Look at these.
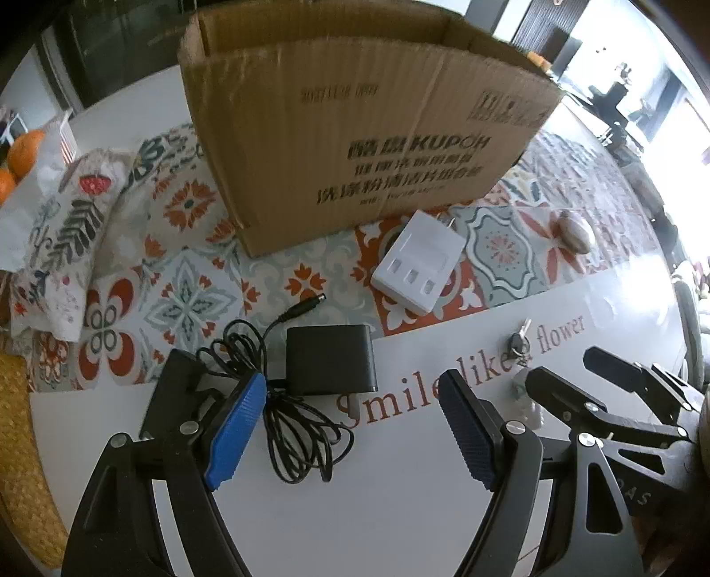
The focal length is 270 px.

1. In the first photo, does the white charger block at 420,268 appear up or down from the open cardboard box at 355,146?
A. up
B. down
B.
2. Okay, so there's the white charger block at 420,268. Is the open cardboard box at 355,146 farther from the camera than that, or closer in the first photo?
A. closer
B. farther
A.
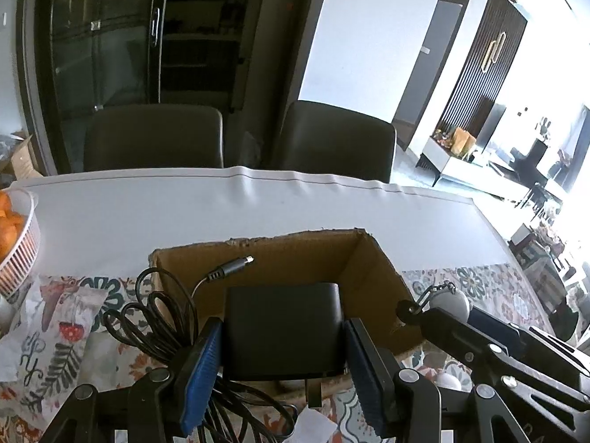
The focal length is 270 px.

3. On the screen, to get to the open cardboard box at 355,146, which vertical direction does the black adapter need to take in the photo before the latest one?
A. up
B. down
A.
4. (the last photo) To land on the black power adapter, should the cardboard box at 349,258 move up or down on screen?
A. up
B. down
B.
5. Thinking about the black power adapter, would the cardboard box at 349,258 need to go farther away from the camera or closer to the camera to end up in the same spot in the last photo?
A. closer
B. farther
A.
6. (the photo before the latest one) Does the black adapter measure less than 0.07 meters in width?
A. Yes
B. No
A.
